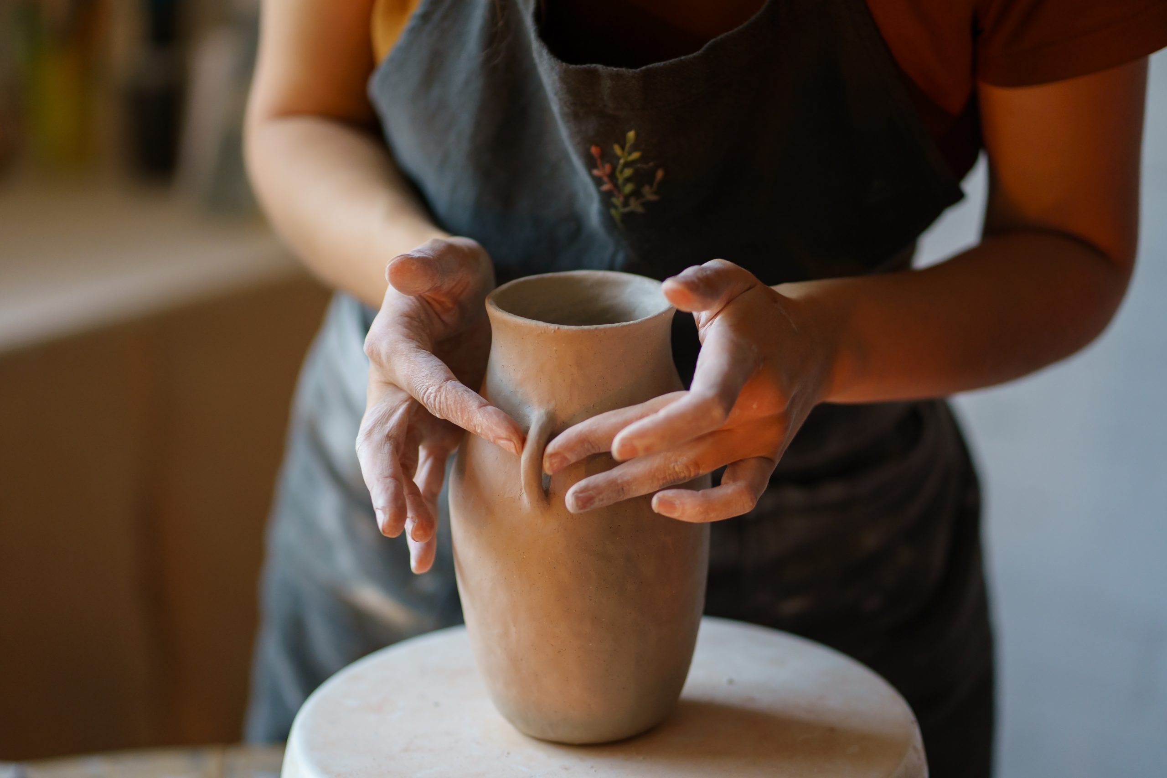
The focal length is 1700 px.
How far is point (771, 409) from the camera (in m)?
0.785
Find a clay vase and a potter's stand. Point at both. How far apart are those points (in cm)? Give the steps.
Clay vase: pixel (551, 562), depth ≈ 83.3 cm
Potter's stand: pixel (703, 735), depth ≈ 88.0 cm
Difference in the image plane ≈ 12.2 cm
Depth difference = 88.0 - 83.3 = 4.7 cm
Distance = √(difference in the image plane² + depth difference²) = √(12.2² + 4.7²) = 13.1 cm
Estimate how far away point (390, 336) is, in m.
0.830
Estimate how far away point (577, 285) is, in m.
0.885
